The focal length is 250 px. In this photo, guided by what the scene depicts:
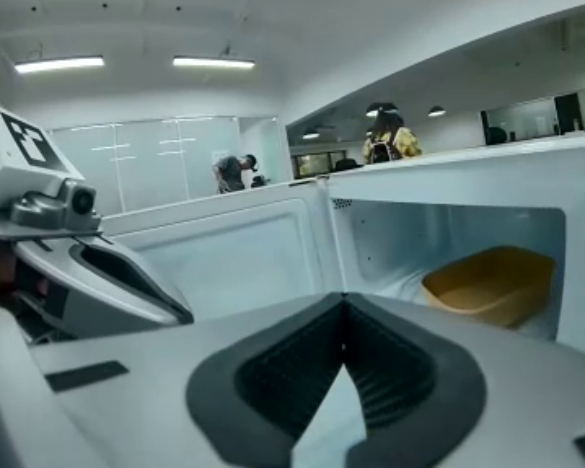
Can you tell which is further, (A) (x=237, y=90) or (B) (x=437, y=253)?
(A) (x=237, y=90)

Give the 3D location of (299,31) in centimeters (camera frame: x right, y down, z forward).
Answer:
(-3.0, -352.5, 343.5)

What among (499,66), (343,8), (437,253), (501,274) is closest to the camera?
(501,274)

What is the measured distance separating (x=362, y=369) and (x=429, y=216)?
41.3 centimetres

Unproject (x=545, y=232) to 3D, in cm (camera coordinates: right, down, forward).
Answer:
(36.1, 2.2, 25.2)

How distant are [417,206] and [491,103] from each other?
5.486m

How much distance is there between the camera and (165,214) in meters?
0.293

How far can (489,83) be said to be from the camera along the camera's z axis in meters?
3.332

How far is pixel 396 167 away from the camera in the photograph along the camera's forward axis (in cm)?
19.2

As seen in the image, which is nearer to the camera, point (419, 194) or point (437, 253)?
point (419, 194)

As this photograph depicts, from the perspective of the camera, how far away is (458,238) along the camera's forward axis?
1.376 feet

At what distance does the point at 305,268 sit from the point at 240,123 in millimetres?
4782

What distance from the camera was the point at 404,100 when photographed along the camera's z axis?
4.818 m

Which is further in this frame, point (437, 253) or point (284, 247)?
point (437, 253)

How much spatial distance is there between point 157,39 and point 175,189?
2519 mm

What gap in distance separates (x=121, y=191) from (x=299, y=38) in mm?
4138

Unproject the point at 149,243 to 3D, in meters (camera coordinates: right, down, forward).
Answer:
(-0.175, 0.018, 0.298)

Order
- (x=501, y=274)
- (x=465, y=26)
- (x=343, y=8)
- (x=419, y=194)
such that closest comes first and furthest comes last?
(x=419, y=194) < (x=501, y=274) < (x=465, y=26) < (x=343, y=8)

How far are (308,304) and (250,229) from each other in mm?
231

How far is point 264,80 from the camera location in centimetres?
434.4

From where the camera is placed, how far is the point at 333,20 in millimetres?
2887

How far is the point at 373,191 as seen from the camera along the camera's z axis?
0.236 m

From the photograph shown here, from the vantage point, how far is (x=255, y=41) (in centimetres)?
362.0
